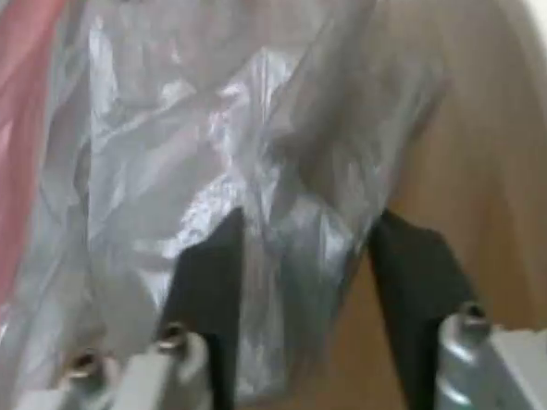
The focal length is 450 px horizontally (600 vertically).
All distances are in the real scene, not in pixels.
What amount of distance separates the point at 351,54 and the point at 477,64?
0.304 feet

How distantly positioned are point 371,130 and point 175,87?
0.187 ft

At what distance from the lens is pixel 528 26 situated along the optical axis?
0.156m

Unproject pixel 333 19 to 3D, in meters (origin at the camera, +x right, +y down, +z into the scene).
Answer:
(0.016, -0.038, 0.122)

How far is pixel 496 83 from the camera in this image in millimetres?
186

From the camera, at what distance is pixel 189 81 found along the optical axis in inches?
5.10

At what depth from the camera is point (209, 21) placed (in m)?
0.132

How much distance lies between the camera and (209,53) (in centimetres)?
13.0

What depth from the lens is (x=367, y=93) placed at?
126 millimetres

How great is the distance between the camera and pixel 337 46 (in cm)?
11.9

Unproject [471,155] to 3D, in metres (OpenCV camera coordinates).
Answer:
(0.097, -0.018, 0.220)

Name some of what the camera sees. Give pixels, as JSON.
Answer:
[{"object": "bag", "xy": [197, 137]}]

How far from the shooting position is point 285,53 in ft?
0.401
